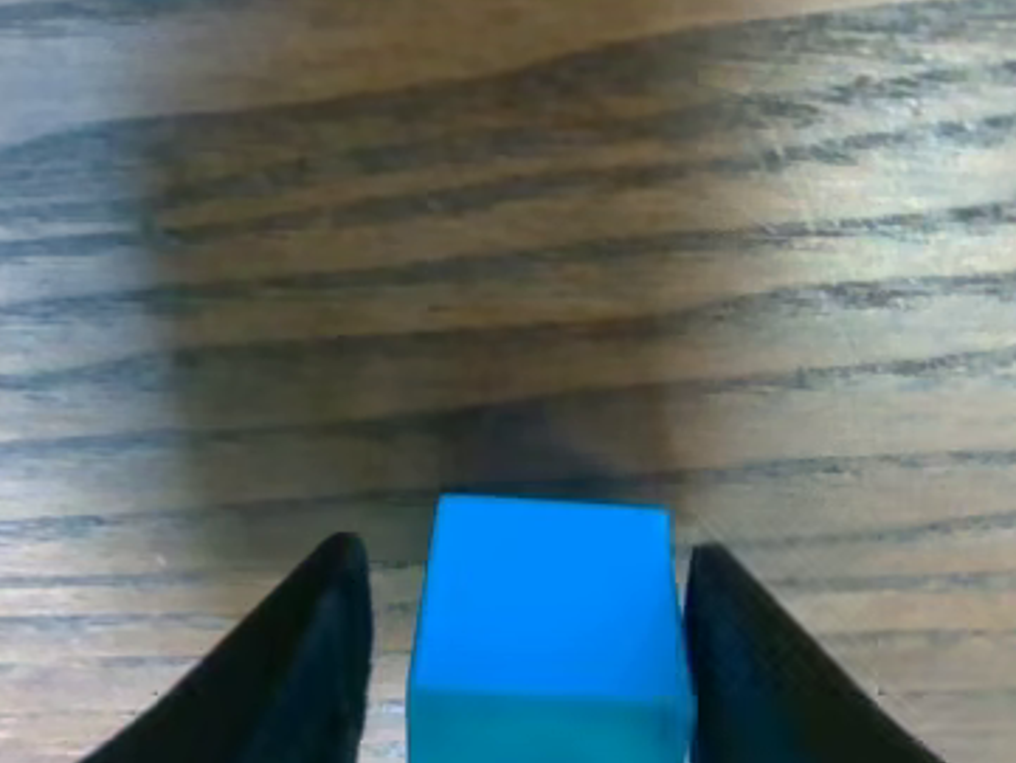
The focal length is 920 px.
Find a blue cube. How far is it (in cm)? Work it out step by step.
Pixel: (553, 691)
Endpoints: (415, 651), (682, 651)
Apparent span = 682 - 415 = 267 px
True span ~ 2.3 cm
Depth = focal length * true span / apparent span = 920 * 2.3 / 267 = 7.9 cm
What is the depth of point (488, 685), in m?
0.08
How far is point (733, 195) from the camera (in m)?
0.09
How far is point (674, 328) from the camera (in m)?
0.09
